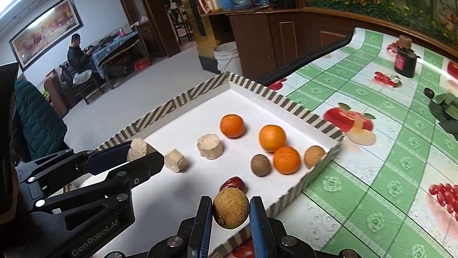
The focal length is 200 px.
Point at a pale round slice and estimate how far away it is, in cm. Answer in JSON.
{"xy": [209, 146], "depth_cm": 24.6}
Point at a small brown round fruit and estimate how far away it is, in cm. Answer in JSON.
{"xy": [230, 207], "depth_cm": 11.2}
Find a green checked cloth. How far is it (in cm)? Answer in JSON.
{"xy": [372, 174], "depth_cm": 19.2}
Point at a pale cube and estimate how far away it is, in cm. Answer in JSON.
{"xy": [176, 160], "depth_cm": 23.4}
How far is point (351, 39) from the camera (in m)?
0.46
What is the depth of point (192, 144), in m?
0.28
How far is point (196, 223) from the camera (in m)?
0.09
